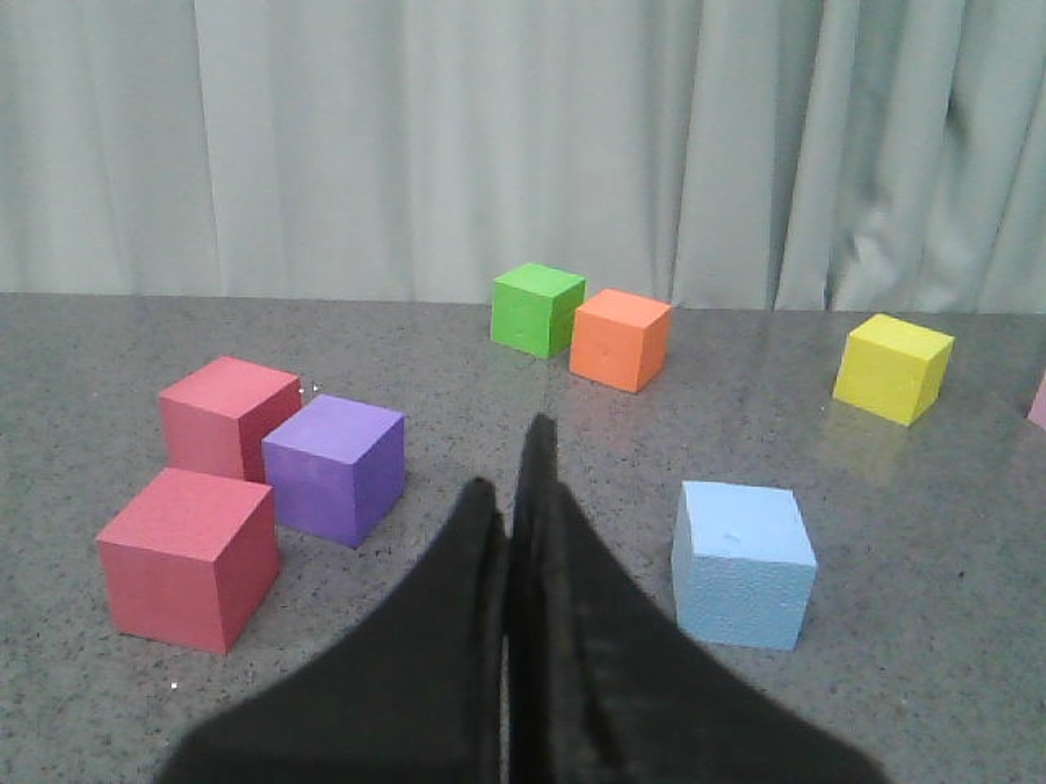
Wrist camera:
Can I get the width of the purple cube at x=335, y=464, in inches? 3.6
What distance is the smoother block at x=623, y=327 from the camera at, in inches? 24.9
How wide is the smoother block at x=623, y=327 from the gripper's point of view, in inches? 3.2
